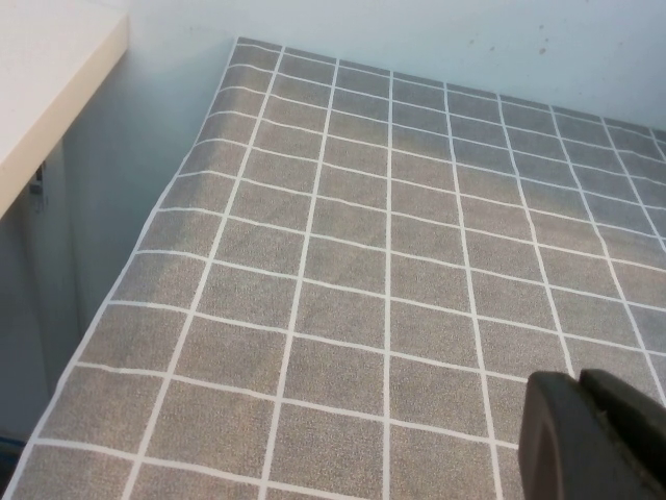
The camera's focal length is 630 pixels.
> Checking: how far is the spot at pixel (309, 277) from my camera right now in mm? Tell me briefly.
It's roughly 345mm from the lens.
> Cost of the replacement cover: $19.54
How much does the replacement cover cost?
$19.54
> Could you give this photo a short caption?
Grey checked surface beside a pale wall
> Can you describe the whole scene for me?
A grey surface with a grid of white lines fills most of the view, with a pale bluish wall behind it. A cream-white slab or tabletop juts in at the upper left, and dark parts that look like the gripper show at the lower right. Nothing is lying on the visible part of the gridded surface.
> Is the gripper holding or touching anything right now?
No object can be seen in the visible part of the gripper.
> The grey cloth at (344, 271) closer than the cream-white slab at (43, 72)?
Yes
